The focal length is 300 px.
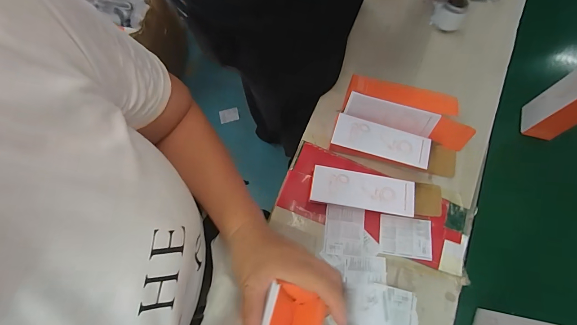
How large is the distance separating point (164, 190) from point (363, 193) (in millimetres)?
366

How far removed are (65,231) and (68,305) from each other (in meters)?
0.040

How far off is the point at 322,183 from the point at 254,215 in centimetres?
20.5

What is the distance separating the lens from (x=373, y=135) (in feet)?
1.792

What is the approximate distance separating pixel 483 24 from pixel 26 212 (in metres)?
0.903

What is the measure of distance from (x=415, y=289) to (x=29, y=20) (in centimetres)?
57.3

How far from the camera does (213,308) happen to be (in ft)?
1.174

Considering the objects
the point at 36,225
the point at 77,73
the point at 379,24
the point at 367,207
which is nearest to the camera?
the point at 36,225

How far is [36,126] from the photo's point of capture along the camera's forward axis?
16.5 centimetres

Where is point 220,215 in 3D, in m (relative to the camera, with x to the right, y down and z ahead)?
(-0.074, 0.058, 0.329)

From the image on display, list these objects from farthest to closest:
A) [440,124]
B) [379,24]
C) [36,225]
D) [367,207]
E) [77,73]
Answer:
[379,24], [440,124], [367,207], [77,73], [36,225]

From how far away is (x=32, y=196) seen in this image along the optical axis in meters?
0.155

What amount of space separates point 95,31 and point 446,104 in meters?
0.545

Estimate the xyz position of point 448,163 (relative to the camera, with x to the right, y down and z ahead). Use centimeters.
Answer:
(31.4, 0.1, 58.8)

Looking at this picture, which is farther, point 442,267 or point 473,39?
point 473,39

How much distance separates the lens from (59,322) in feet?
0.529

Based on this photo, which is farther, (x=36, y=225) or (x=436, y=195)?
(x=436, y=195)

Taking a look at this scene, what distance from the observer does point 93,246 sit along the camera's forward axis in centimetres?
17.5

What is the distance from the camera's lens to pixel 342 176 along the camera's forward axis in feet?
1.705

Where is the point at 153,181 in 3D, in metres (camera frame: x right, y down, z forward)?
(-0.097, 0.013, 0.214)

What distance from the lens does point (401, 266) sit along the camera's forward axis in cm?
51.8

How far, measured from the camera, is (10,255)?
14.7 centimetres

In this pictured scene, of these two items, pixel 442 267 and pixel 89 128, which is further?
pixel 442 267
